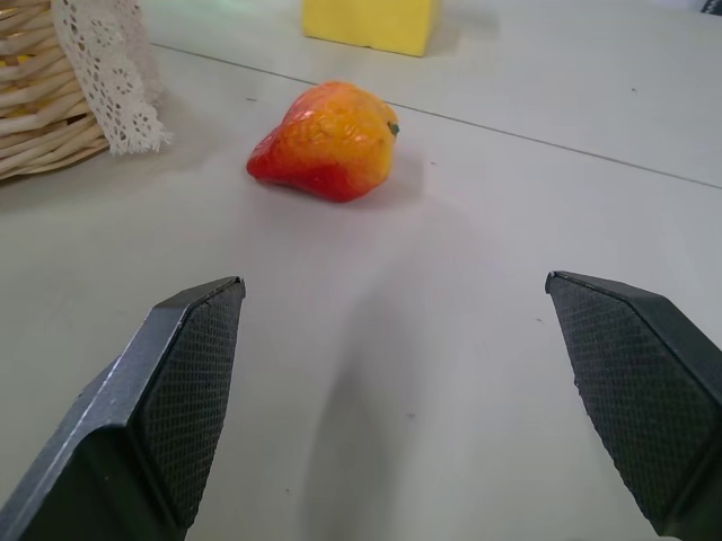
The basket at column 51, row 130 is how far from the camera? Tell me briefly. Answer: About 7.3 in from the camera.
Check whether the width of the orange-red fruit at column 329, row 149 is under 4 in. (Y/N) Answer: Y
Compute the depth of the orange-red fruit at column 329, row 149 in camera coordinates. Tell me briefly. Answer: It's 7.0 in away.
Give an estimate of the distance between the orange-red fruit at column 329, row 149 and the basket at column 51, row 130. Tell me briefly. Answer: I'd say 4.7 in.
